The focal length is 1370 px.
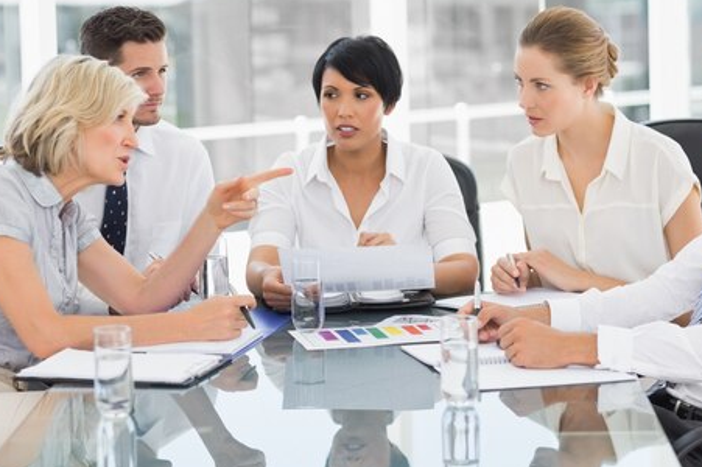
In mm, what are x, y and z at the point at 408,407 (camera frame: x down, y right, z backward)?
(284, 94, -2256)

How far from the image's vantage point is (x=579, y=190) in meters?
3.54

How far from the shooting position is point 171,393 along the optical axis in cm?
237

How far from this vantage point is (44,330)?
263cm

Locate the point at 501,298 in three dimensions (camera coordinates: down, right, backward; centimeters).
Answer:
(15, 35, -316)

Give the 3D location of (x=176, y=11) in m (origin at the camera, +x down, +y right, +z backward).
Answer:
(-1.03, -0.81, -6.37)

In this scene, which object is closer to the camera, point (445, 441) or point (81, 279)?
point (445, 441)

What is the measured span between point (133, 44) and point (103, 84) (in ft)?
2.72

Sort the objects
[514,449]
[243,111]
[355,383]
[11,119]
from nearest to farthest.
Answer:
[514,449]
[355,383]
[11,119]
[243,111]

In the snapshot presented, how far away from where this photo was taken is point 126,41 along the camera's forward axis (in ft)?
12.1

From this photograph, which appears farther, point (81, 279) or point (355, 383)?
point (81, 279)

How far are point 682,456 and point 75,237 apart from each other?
1.38m

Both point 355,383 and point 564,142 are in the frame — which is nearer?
point 355,383

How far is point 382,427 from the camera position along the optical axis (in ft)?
6.99

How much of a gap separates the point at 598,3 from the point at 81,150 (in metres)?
4.96

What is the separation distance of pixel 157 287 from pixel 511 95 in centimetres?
441

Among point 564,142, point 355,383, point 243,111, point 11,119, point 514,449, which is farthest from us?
point 243,111

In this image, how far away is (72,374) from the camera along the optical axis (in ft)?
8.02

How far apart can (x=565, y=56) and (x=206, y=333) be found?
1.32 m

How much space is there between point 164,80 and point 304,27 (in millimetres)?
3000

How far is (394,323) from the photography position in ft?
9.68

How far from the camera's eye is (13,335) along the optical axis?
2.82 metres

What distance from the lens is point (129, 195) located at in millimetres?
3770
